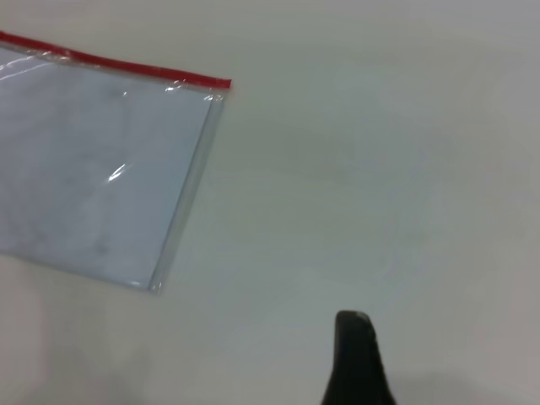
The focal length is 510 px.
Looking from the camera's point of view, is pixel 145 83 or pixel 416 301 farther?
pixel 145 83

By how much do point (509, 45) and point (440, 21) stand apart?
7.6 centimetres

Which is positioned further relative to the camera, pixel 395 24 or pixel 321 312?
pixel 395 24

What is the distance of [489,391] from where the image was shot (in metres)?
0.438

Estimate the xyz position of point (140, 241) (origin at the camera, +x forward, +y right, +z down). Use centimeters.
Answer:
(51.5, -12.5, 3.5)

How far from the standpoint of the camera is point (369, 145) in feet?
1.729

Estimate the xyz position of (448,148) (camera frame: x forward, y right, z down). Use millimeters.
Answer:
(517, 183, -58)

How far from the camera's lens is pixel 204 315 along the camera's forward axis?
0.484m

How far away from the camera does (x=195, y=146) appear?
54.6 centimetres

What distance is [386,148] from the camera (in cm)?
52.4

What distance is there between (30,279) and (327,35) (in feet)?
1.334

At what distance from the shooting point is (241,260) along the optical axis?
0.499 metres

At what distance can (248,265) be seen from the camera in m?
0.496

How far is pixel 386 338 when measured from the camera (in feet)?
1.512

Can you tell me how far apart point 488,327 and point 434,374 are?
0.211ft

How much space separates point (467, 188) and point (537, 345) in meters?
0.153
